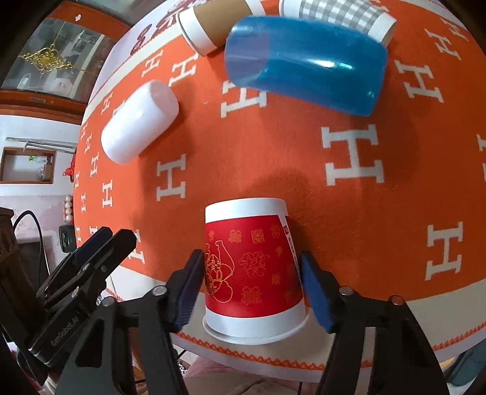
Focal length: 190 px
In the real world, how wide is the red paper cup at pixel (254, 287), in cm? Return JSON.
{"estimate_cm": 5.4}
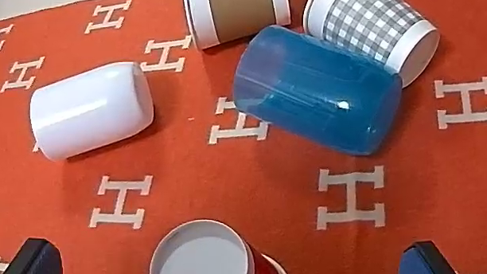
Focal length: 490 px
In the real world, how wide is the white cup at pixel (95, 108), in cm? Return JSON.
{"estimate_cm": 6.2}
